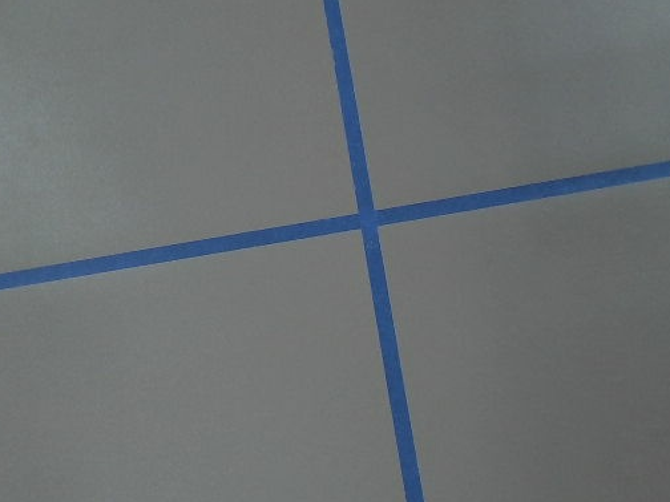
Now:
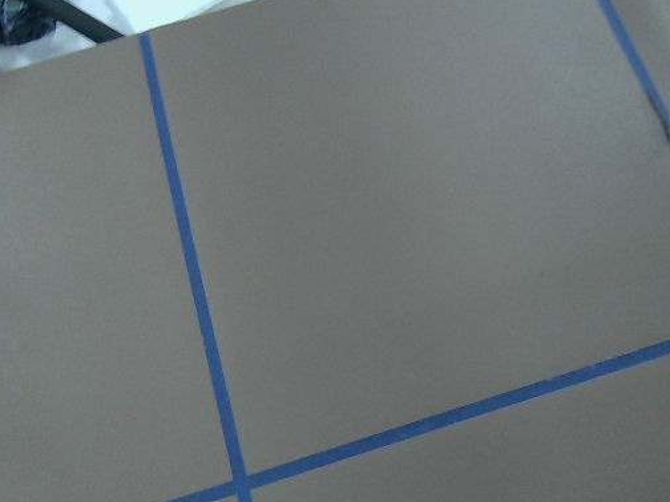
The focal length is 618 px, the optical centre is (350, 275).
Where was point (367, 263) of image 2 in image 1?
out of view
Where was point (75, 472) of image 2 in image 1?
[176, 180]
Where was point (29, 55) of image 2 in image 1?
out of view
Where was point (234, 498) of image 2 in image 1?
[358, 232]
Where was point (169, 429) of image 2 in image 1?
[289, 147]
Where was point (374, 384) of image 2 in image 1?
[538, 127]
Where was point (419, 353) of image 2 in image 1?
[597, 98]
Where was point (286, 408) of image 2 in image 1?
[429, 141]
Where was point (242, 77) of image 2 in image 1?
out of view
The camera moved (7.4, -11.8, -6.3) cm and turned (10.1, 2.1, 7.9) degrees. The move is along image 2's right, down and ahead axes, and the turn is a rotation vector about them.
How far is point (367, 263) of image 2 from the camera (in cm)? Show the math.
Same point in image 1: out of view, so can't triangulate
Depth by eye ≈ 48.4 cm
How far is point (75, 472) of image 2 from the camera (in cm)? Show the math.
Same point in image 1: (176, 180)
Lens distortion: small
Corrected for the turn = (176, 180) rotated by (-10.1, -2.1, -7.9) degrees = (149, 315)
Shift in y = 315 − 472 = -157 px
Pixels from centre = 315 − 275 = 40 px
Depth = (focal length × move down − pixels from centre × move ahead) ÷ shift = (618 × (-11.8) − 40 × (-6.3)) ÷ (-157) = (-7292.4 − (-252)) ÷ (-157) = -7040.4 ÷ (-157) = 44.8 cm
